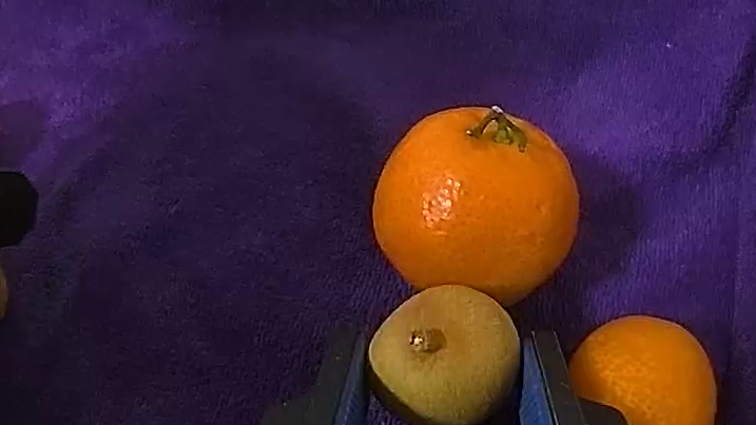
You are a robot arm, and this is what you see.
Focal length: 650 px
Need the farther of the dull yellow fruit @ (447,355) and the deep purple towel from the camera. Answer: deep purple towel
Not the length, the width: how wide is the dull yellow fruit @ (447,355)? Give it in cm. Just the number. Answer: 2.4
